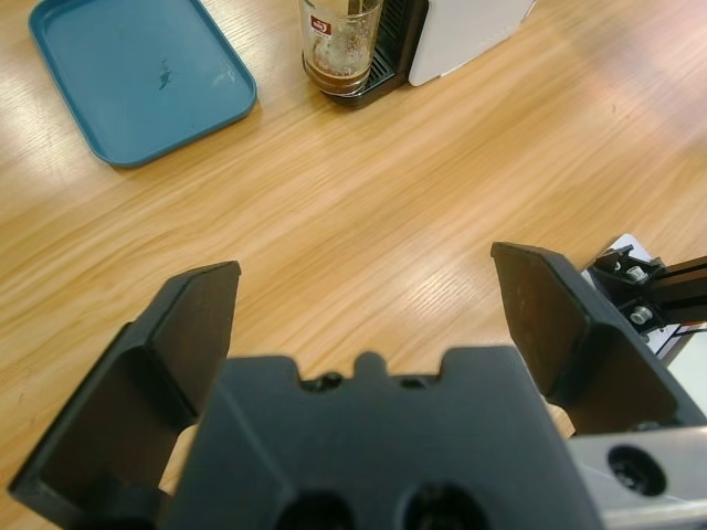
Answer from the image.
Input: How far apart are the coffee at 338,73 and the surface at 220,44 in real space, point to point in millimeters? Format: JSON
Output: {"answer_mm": 152}
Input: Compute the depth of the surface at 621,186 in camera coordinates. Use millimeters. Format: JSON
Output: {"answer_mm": 383}
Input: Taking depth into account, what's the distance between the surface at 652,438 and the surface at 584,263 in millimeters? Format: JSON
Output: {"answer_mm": 371}
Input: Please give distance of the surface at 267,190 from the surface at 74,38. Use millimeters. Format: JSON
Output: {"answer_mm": 273}
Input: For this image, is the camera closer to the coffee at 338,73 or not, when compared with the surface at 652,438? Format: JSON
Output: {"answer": false}
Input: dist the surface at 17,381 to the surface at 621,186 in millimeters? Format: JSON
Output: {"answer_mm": 640}
